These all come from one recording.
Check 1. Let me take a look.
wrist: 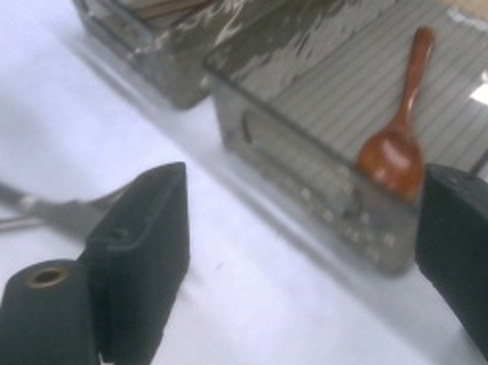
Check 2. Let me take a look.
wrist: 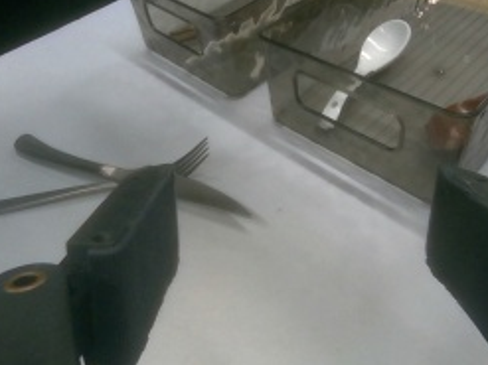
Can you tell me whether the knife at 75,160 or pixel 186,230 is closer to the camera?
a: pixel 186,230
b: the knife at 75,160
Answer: a
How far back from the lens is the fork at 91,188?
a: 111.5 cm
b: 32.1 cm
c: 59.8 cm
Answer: b
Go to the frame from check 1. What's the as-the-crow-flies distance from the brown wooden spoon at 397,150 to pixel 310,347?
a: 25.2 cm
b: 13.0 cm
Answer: b
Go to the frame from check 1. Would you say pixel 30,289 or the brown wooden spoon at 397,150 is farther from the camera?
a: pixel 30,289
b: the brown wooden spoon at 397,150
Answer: b
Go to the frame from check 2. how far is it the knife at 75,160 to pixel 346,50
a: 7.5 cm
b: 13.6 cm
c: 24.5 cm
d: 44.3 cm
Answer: c
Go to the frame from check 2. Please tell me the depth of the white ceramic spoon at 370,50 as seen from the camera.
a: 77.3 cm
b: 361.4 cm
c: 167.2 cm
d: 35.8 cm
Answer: d
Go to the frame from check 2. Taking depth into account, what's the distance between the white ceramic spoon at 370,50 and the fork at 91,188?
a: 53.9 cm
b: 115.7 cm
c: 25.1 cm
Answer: c
